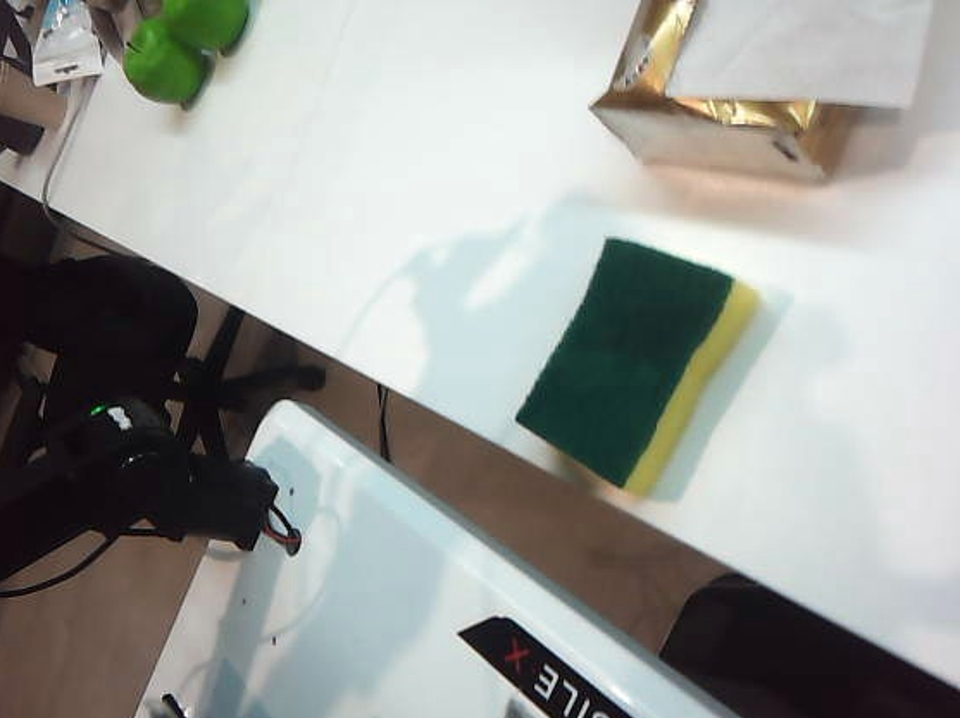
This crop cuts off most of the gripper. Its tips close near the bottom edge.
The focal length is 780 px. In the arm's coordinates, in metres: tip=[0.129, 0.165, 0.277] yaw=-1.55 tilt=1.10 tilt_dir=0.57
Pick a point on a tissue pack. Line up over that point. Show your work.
Tissue pack: pixel (785, 138)
Where the gripper would land: (947, 697)
Gap right in the picture ≈ -0.010 m
Gap up in the picture ≈ 0.204 m
Picture right, in the arm's axes = (cos(yaw), sin(yaw)) = (cos(-1.55), sin(-1.55)) = (0.021, -1.000)
Picture up, in the arm's axes = (-sin(yaw), cos(yaw)) = (1.000, 0.021)
Move = gap right · picture right + gap up · picture up = -0.010 · (0.021, -1.000) + 0.204 · (1.000, 0.021) = (0.204, 0.014) m
Goal = tip + move = (0.129, 0.165) + (0.204, 0.014) = (0.333, 0.179) m
Distance to move = √(0.204² + 0.014²) = 0.204 m
Lined up to begin with (within 0.02 m)? 0.204 ≥ 0.02, so no
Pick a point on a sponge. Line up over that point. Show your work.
Sponge: pixel (659, 319)
Where the gripper would land: (947, 697)
Gap right in the picture ≈ -0.078 m
Gap up in the picture ≈ 0.155 m
Picture right, in the arm's axes = (cos(yaw), sin(yaw)) = (cos(-1.55), sin(-1.55)) = (0.021, -1.000)
Picture up, in the arm's axes = (-sin(yaw), cos(yaw)) = (1.000, 0.021)
Move = gap right · picture right + gap up · picture up = -0.078 · (0.021, -1.000) + 0.155 · (1.000, 0.021) = (0.153, 0.081) m
Goal = tip + move = (0.129, 0.165) + (0.153, 0.081) = (0.282, 0.246) m
Distance to move = √(0.153² + 0.081²) = 0.173 m
Lined up to begin with (within 0.02 m)? 0.173 ≥ 0.02, so no
